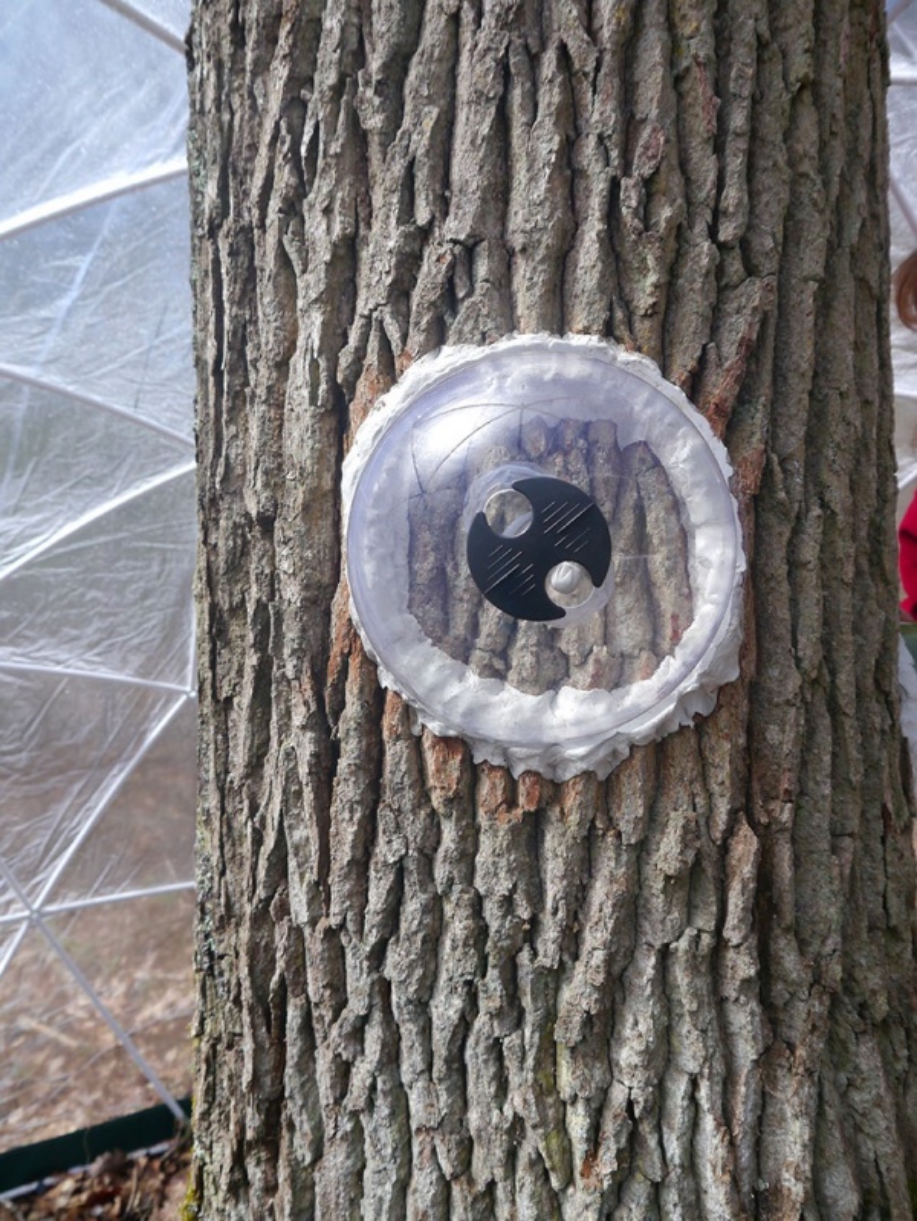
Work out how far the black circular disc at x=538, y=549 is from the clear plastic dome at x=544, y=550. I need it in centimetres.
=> About 0.4 centimeters
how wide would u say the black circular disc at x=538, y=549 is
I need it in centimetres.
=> About 8.5 centimeters
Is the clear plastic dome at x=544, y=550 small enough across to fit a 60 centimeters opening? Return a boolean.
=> True
